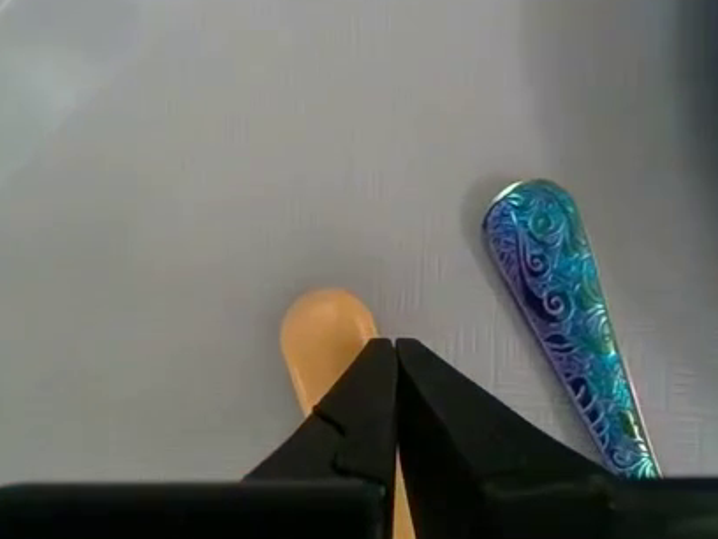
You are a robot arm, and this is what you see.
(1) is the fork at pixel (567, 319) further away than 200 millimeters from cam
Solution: No.
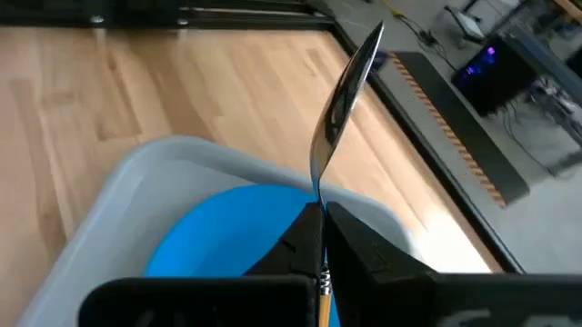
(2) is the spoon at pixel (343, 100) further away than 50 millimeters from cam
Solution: Yes.
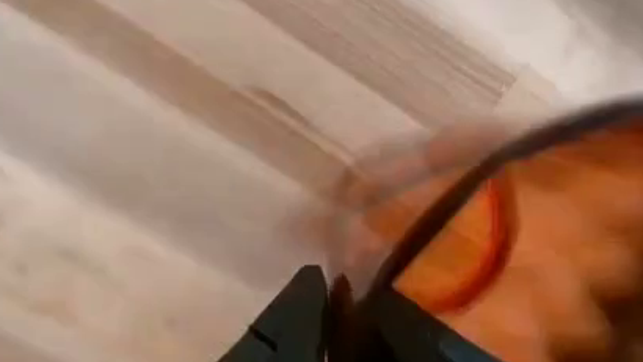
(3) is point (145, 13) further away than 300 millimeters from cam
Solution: No.
